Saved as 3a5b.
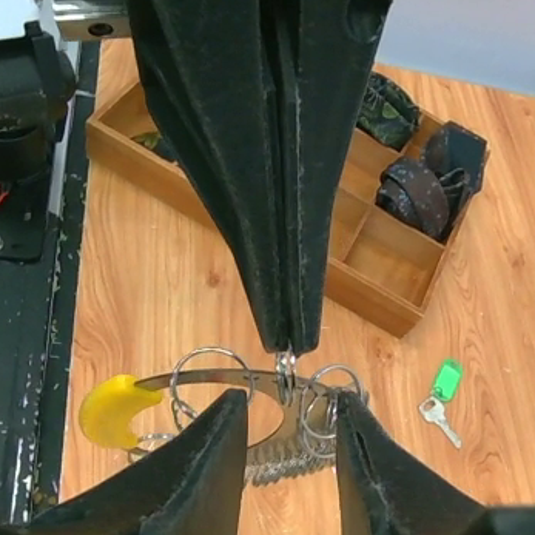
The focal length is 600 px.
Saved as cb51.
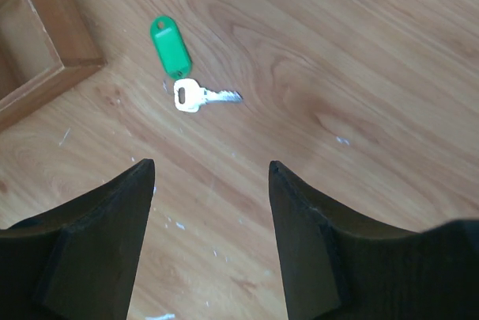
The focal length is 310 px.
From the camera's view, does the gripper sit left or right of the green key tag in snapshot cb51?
right
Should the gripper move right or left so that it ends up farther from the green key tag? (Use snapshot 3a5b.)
left
